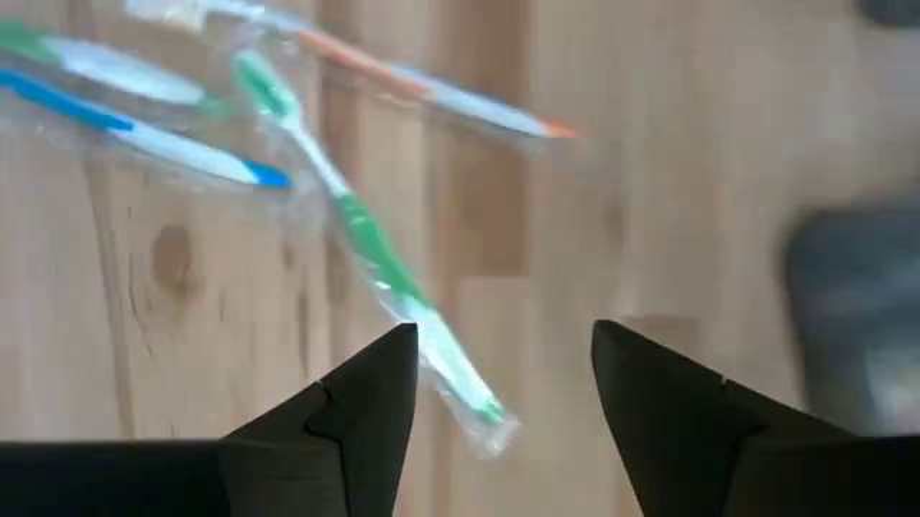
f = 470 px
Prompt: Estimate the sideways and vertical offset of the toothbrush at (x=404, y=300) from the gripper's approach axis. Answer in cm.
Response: Move 3.9 centimeters left and 3.4 centimeters down.

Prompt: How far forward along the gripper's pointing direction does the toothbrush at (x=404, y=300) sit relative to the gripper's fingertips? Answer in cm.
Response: About 9.1 centimeters, forward only.

